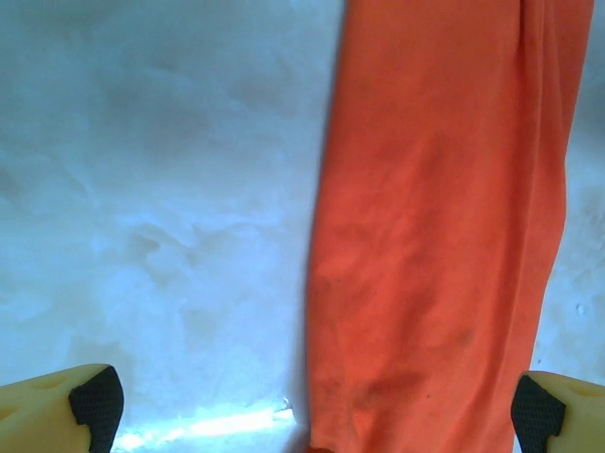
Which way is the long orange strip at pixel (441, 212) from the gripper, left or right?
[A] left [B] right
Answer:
B
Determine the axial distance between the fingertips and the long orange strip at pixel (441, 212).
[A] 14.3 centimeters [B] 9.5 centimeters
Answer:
A
